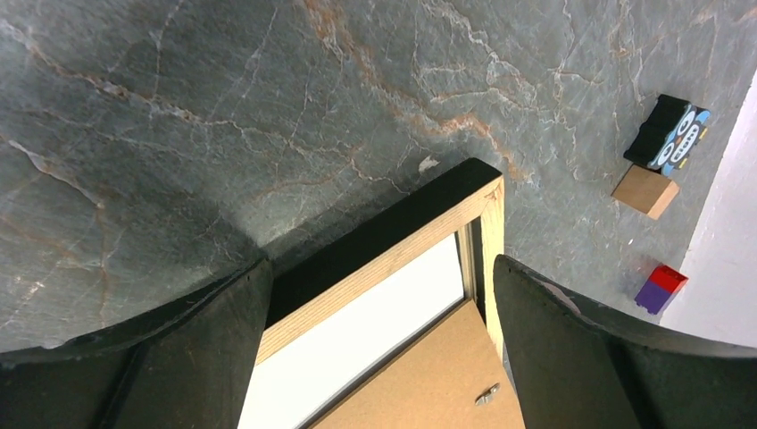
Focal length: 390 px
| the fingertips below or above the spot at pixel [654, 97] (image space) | below |
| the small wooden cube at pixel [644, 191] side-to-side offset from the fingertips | 19.7 centimeters to the right |
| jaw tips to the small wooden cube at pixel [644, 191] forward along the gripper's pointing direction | 11.3 centimeters |
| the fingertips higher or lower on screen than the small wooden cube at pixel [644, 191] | lower |
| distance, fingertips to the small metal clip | 19.8 centimeters |
